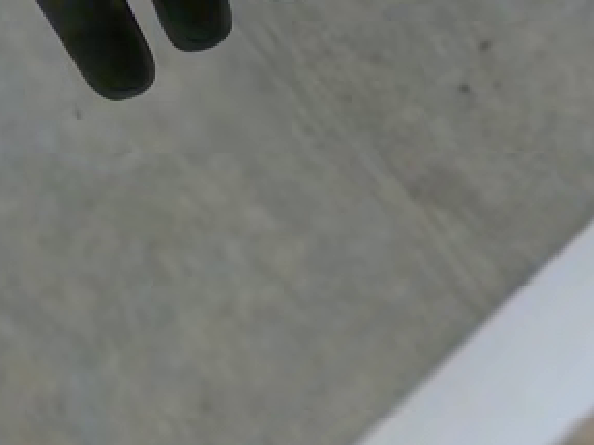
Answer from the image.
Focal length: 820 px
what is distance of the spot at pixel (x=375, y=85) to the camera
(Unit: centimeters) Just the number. 62.5
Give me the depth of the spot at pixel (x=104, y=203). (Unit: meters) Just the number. 0.593
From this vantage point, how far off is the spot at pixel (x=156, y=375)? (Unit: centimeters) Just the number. 59.5
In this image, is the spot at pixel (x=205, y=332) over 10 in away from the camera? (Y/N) Y
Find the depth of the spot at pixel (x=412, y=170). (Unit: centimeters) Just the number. 62.8
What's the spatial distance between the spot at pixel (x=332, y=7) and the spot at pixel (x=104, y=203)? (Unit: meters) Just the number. 0.220
